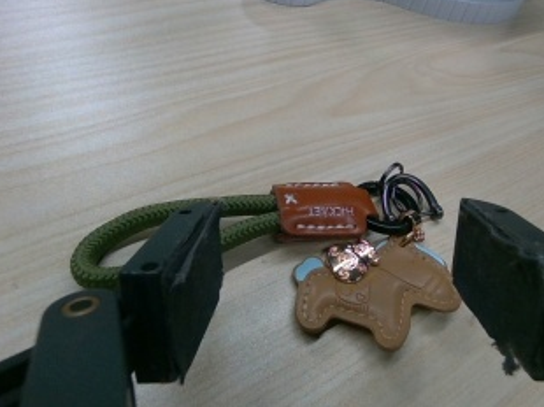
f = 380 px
The real width of the small coppery ornament at pixel column 351, row 257 is roughly 1.8 cm.
The estimated distance from the small coppery ornament at pixel column 351, row 257 to the tan leather animal-shaped charm at pixel column 376, row 293 is 1.5 cm.
Relative to the camera, the small coppery ornament at pixel column 351, row 257 sits at a depth of 13.5 cm.
